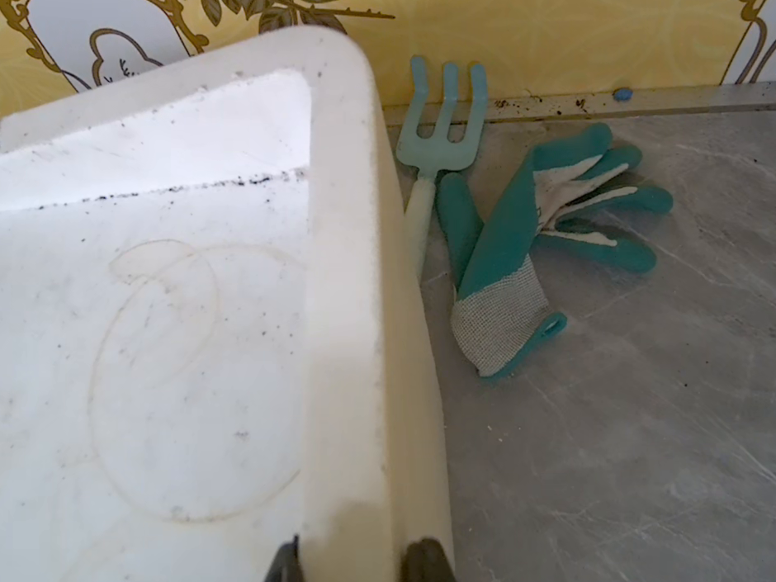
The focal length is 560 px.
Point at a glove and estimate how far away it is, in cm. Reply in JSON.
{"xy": [569, 181], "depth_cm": 37.7}
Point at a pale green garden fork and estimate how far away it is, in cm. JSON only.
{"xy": [431, 153], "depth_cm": 44.4}
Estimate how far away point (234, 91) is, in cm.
14.8
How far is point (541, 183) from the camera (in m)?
0.373
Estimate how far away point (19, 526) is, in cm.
13.7
